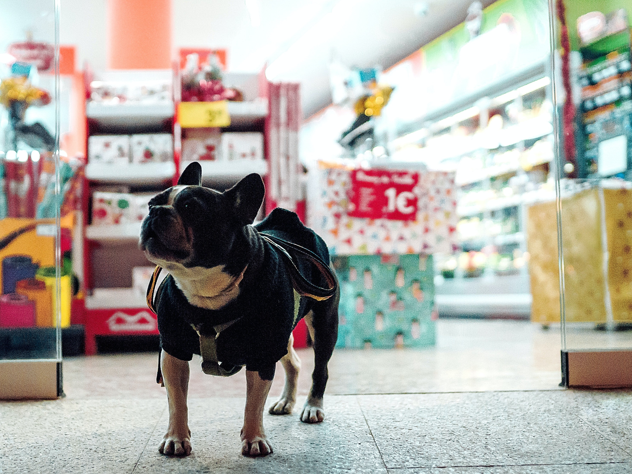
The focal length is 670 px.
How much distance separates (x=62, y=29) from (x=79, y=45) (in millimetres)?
611

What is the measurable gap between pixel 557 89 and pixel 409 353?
1.61 metres

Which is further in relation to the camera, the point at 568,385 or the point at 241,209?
the point at 568,385

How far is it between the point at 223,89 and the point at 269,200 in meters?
0.78

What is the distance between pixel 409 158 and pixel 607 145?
361 centimetres

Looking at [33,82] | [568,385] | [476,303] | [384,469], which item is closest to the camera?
[384,469]

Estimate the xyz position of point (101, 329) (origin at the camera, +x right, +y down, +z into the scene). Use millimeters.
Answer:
(-1265, 548, 3843)

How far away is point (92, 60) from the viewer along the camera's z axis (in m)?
8.66

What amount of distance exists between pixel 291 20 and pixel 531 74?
9.37 feet

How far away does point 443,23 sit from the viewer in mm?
7813

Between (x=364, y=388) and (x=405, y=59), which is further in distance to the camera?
(x=405, y=59)

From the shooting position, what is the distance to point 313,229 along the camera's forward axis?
3.81 meters

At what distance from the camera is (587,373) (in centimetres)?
232

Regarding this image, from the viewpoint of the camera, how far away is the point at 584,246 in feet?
14.3

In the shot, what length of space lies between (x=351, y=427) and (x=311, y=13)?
22.1 feet

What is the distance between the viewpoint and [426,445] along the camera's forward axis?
5.23 feet

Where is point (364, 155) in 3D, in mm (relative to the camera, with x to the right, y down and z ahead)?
(308, -518, 4313)

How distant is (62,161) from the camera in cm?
373

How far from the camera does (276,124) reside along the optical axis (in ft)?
13.3

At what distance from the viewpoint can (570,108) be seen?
4.87 metres

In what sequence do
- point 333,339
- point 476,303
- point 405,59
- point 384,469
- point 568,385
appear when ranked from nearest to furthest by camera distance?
point 384,469
point 333,339
point 568,385
point 476,303
point 405,59

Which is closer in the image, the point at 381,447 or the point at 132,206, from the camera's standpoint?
the point at 381,447

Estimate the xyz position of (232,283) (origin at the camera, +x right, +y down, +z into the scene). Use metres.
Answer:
(-0.18, 0.10, 1.40)
